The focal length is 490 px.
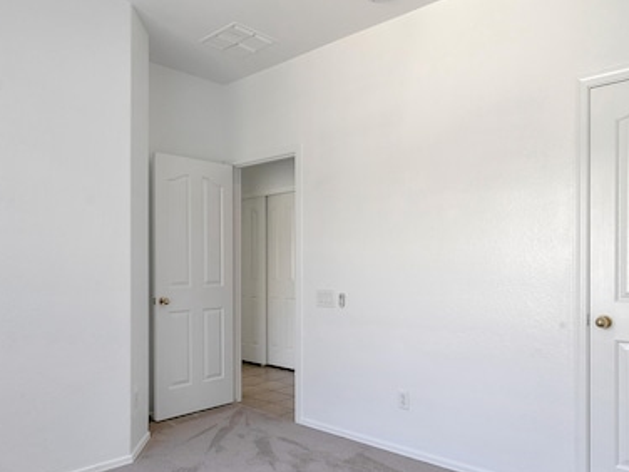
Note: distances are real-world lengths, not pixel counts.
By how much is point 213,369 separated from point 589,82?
3301 mm

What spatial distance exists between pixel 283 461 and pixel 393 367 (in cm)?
95

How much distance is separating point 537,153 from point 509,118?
0.26 meters

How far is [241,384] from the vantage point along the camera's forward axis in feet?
15.8

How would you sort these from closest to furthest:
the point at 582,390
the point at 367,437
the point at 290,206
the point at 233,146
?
the point at 582,390 → the point at 367,437 → the point at 233,146 → the point at 290,206

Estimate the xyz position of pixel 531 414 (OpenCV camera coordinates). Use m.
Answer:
(1.17, 0.98, 2.70)

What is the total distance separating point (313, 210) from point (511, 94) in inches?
59.5

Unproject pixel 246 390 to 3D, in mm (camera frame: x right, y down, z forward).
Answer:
(-692, 1565, 4736)

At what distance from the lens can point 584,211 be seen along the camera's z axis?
8.59ft

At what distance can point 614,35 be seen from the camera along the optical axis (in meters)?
2.61

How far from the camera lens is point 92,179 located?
2846mm

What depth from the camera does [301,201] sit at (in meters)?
3.82

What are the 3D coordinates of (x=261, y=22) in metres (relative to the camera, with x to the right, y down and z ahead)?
(-0.37, -1.41, 3.35)

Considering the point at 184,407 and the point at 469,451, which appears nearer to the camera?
the point at 469,451

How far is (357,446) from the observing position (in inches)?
130

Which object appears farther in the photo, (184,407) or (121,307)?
(184,407)

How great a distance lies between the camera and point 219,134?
441cm

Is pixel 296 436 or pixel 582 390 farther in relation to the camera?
pixel 296 436

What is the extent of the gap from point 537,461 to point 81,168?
3.05 m

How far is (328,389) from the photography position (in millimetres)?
3591

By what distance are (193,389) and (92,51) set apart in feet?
8.61

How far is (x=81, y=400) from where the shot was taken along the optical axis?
2698 millimetres

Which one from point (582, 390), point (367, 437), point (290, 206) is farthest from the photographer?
point (290, 206)
